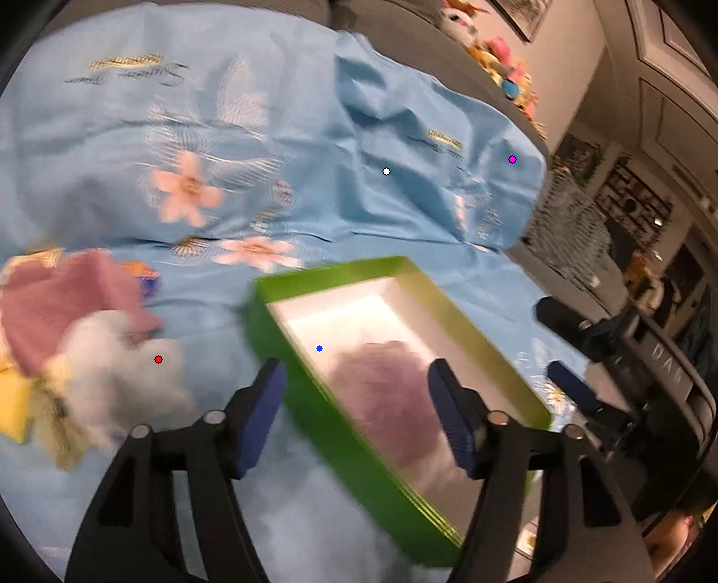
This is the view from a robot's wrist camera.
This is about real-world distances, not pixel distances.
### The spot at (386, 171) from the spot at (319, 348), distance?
32.8cm.

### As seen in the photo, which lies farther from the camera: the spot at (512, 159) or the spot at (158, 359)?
The spot at (512, 159).

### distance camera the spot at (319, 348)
26.7cm.

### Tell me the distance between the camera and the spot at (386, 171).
44.0cm.

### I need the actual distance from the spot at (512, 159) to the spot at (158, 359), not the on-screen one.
69.8cm.

